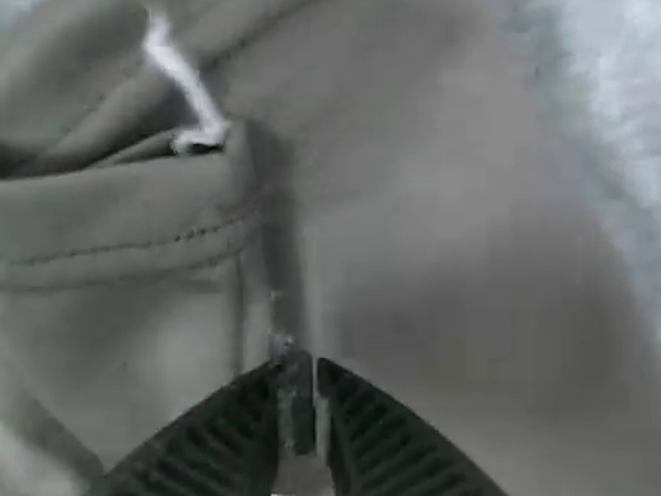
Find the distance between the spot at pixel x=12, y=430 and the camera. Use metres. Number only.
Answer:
0.145
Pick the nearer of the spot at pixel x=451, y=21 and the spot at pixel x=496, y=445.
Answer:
spot at pixel x=451, y=21
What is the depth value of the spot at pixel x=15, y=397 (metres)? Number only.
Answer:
0.144
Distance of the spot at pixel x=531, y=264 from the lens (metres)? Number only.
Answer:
0.137
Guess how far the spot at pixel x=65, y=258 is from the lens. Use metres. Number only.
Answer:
0.129
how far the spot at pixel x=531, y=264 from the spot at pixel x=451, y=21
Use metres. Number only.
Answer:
0.050
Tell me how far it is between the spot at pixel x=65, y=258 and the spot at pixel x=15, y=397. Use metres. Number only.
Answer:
0.036
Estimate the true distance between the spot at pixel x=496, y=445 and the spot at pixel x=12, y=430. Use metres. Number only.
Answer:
0.104
